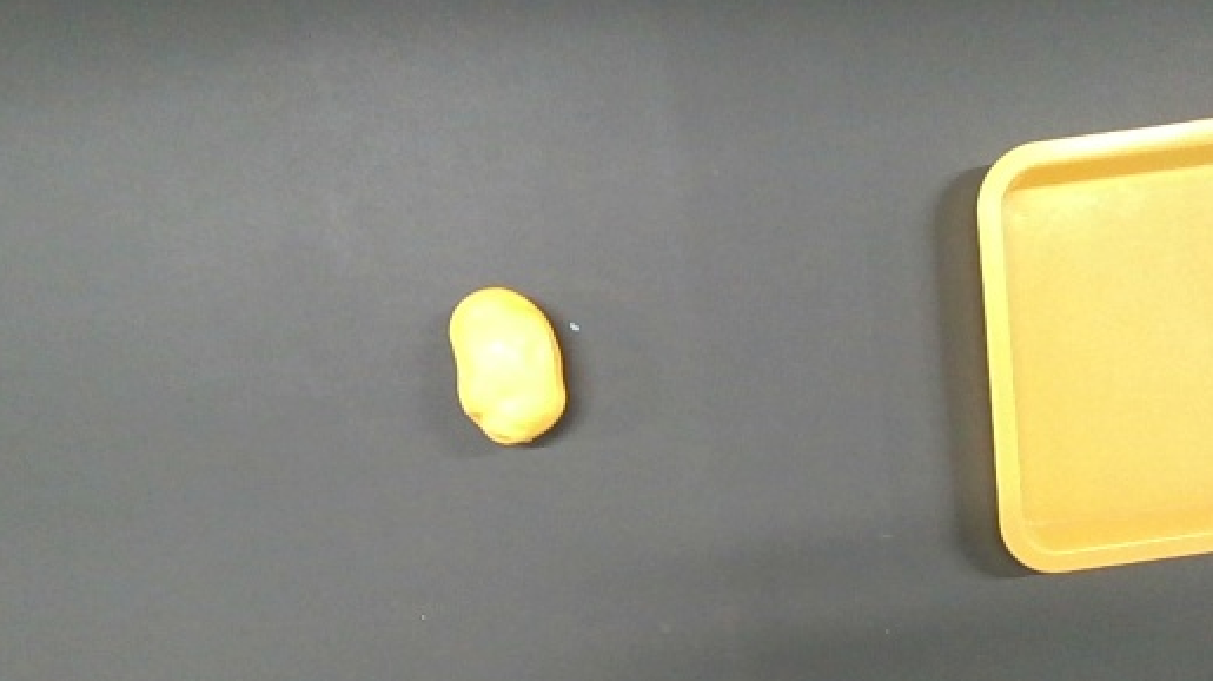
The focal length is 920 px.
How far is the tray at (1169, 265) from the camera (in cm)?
56.4
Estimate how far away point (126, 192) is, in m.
0.56
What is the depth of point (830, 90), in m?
0.56
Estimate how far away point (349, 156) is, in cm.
56.1
